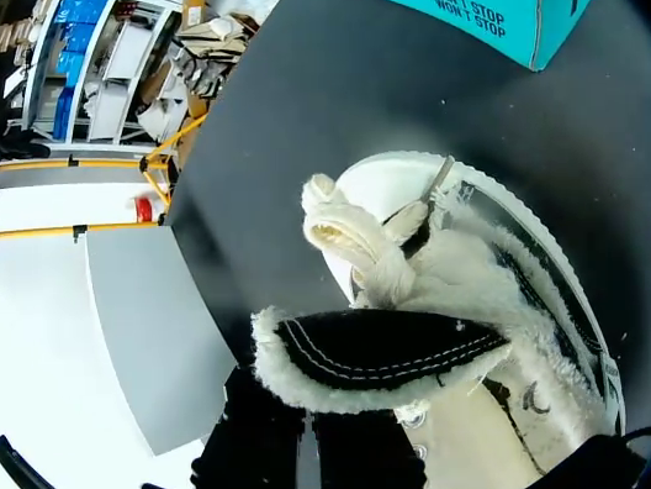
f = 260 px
Q: How far off is the point at (107,321) from whoever took this picture (meters)? No need to be exact.
A: roughly 0.19 m
Q: Depth reading at the point at (138,178) (meters)? No need to be exact.
A: roughly 1.58 m
Q: Is the point at (518,169) more in the foreground than the point at (316,54)? (yes/no)
A: yes
Q: In terms of depth, which comes first from the camera: the point at (282,159) or the point at (144,84)?
A: the point at (282,159)
Q: In three-dimensional space, how far apart are the point at (144,84) and the point at (518,169) (meters)? No need to be exact.
A: roughly 2.44 m
